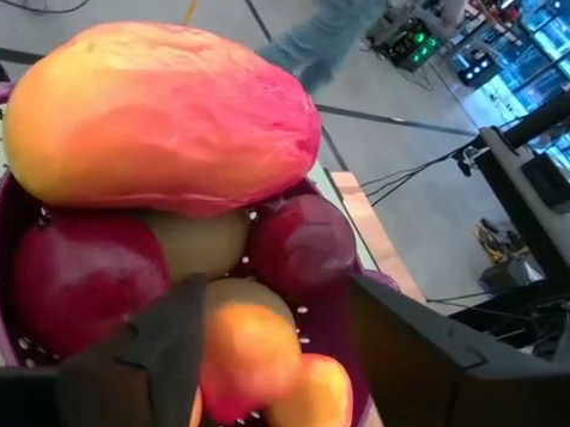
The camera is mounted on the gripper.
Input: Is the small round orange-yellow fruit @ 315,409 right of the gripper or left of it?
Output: right
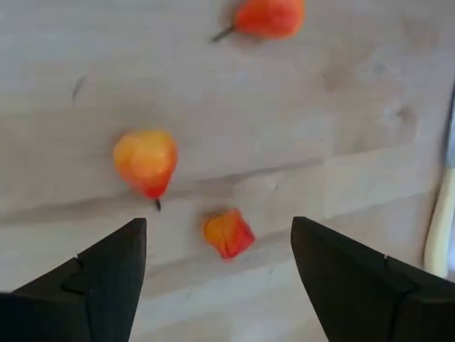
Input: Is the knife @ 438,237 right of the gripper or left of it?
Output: right
